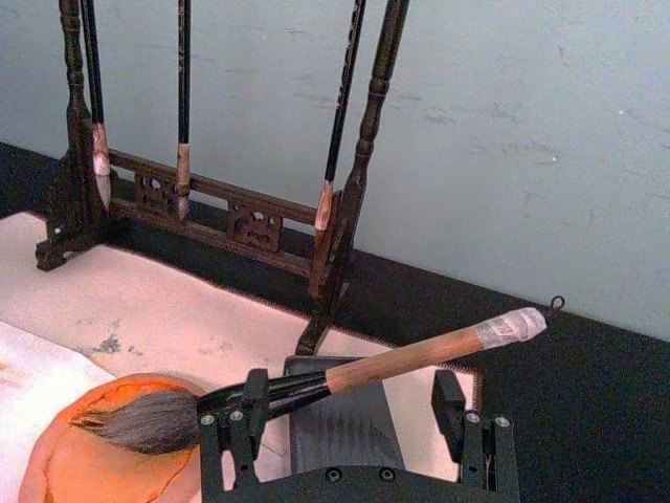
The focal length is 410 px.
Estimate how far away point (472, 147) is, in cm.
41.6
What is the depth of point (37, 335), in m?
0.308
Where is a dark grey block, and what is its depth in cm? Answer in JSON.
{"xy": [345, 429], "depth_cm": 22.3}
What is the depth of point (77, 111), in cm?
34.5
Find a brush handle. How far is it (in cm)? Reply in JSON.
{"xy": [519, 325], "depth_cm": 20.6}
